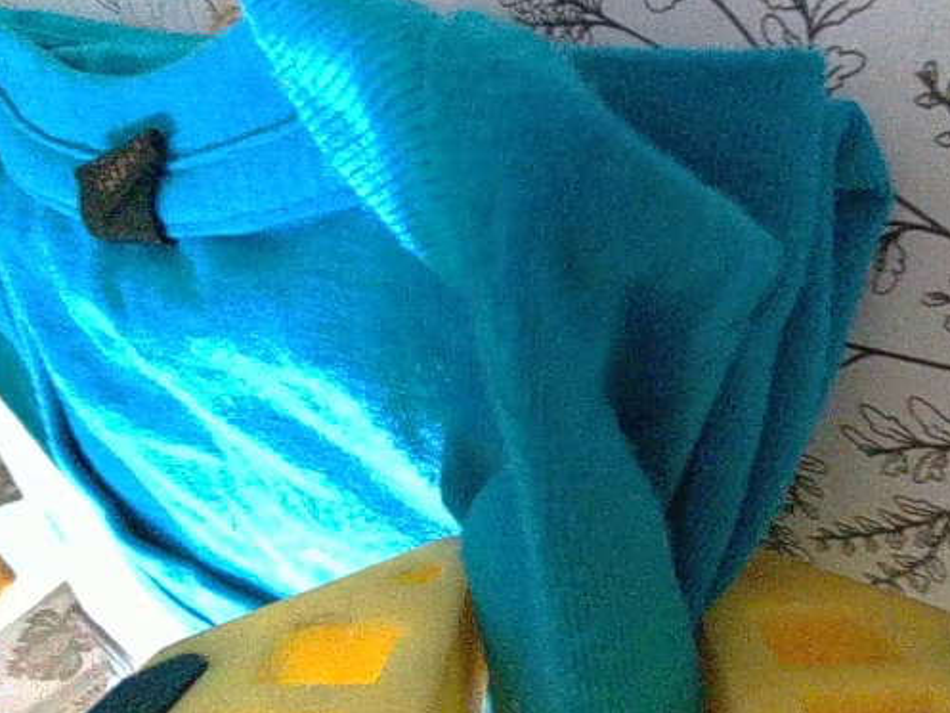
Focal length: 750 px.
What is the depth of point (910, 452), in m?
0.075
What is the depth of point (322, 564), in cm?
11.4
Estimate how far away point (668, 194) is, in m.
0.061
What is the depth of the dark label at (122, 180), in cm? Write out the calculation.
Real size ≈ 1.4 cm
Edges: (121, 143), (125, 240)
Size in the image = √((125 − 121)² + (240 − 143)²) = 97 px
Depth = focal length × real size / size in the image = 750 × 1.4 / 97 = 10.8 cm
